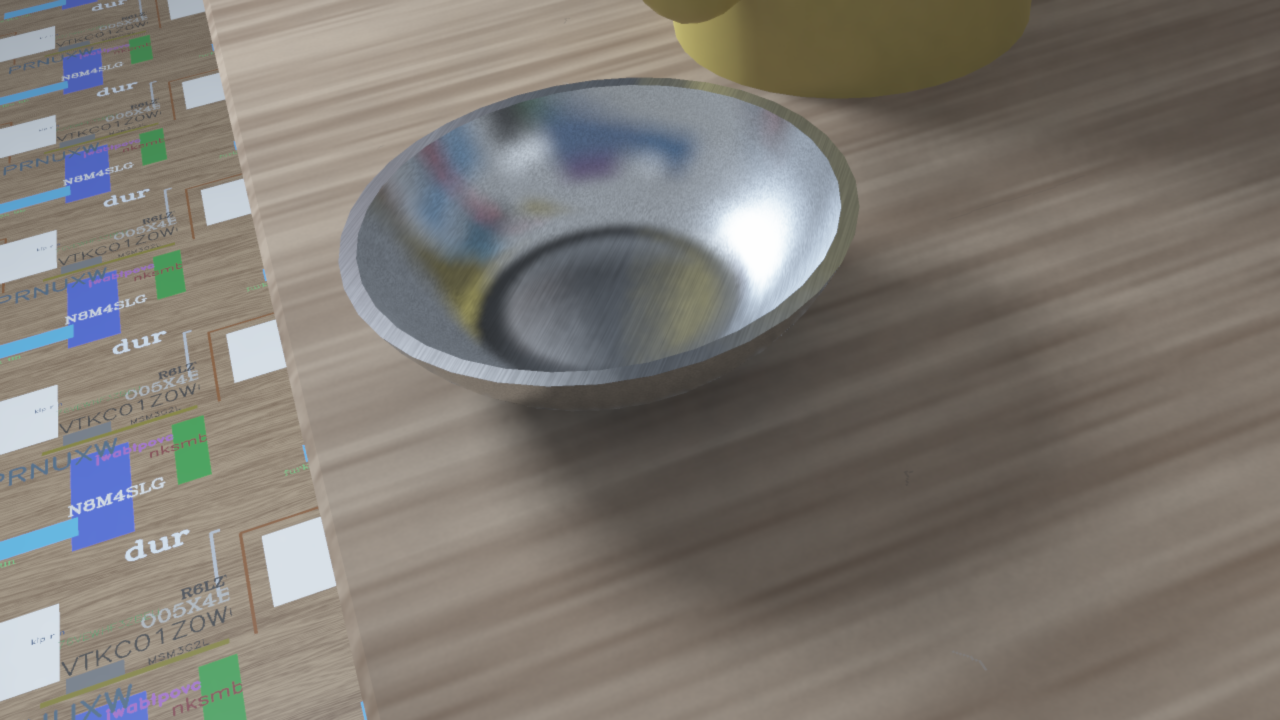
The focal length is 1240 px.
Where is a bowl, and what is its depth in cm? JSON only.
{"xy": [600, 240], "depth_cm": 23.9}
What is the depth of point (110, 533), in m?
1.204
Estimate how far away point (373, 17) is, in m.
0.332
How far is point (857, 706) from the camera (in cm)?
16.3
